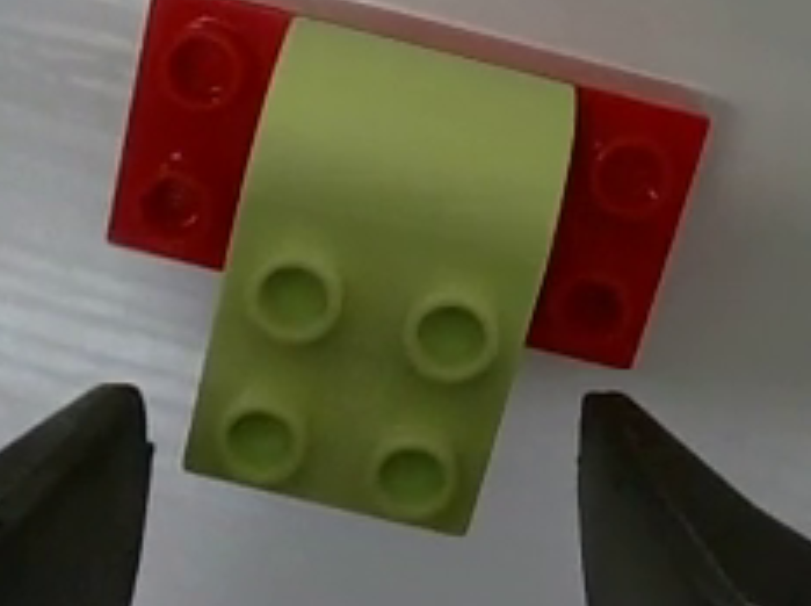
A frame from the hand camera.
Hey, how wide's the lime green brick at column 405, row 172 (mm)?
31 mm
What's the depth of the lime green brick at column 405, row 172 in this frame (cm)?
13.6 cm
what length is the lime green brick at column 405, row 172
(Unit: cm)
5.0 cm
